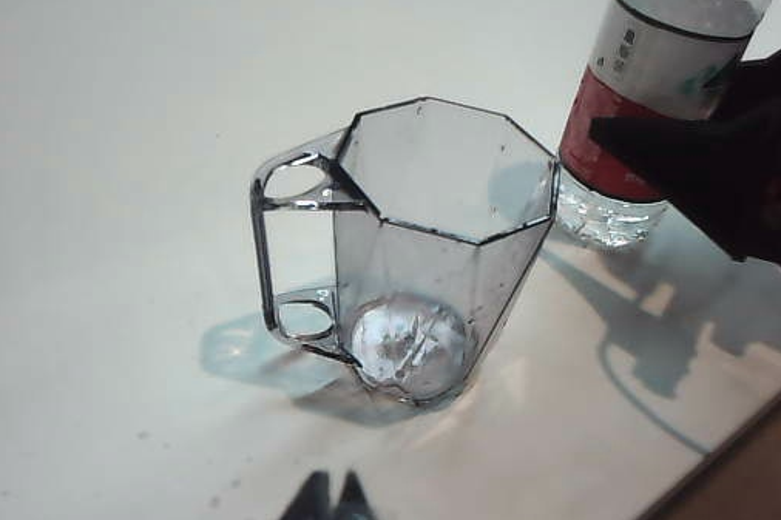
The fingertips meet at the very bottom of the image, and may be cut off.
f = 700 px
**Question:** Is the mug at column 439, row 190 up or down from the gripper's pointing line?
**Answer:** Down.

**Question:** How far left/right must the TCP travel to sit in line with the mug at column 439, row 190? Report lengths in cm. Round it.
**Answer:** 2 cm to the right.

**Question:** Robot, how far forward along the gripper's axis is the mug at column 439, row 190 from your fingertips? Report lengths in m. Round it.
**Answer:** 0.19 m.

